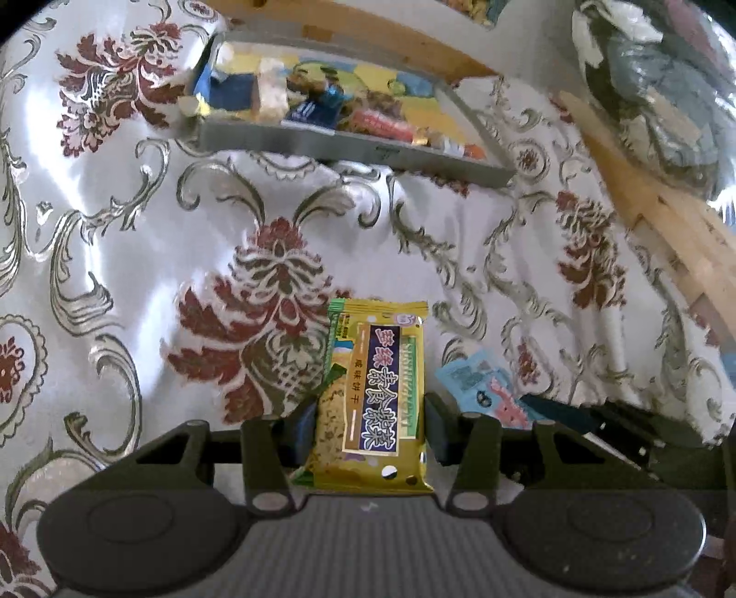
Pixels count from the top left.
pixel (315,66)/pixel (635,222) closer to camera	pixel (315,66)
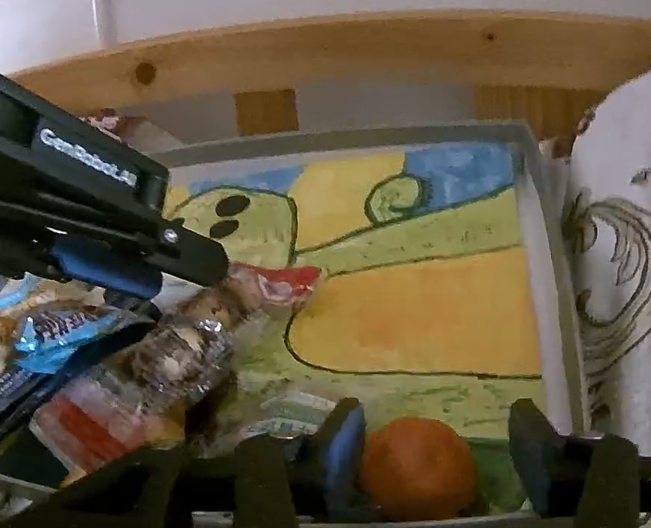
pixel (432,509)/pixel (315,329) closer to camera	pixel (432,509)
